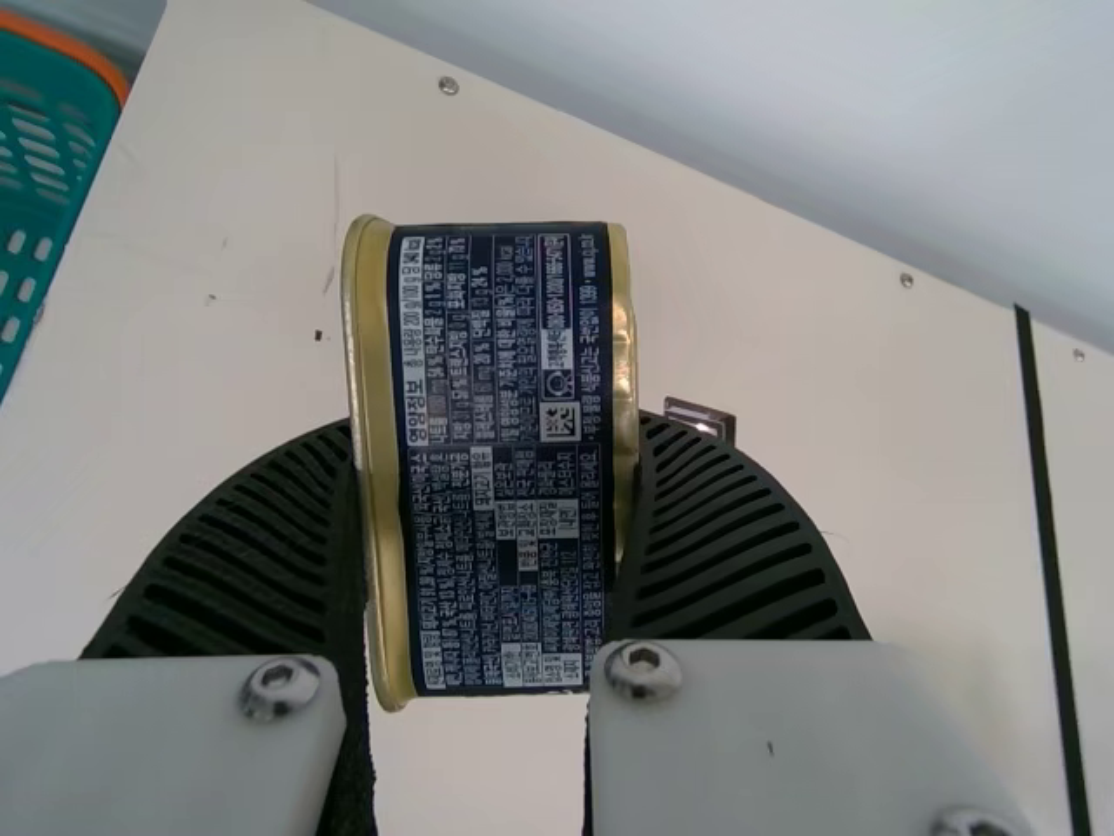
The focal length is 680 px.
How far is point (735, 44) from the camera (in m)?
0.514
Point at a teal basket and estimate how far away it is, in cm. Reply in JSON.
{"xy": [60, 112], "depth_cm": 45.3}
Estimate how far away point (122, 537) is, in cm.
32.6
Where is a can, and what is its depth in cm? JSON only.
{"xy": [489, 331], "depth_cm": 11.2}
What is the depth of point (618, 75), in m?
0.550
